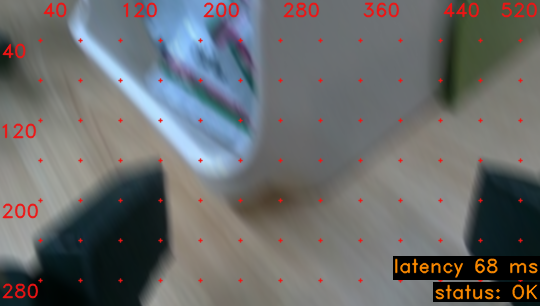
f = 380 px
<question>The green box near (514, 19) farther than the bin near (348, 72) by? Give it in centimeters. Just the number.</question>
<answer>6.6</answer>
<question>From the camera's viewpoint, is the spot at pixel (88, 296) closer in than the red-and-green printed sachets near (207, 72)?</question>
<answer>yes</answer>
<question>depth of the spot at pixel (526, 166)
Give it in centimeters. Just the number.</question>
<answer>18.1</answer>
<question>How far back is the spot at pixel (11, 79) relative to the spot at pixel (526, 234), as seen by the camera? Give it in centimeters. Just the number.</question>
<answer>18.2</answer>
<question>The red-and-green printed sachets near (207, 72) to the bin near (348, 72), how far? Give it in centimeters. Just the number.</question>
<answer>6.0</answer>
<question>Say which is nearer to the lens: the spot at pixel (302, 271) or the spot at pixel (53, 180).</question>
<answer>spot at pixel (302, 271)</answer>
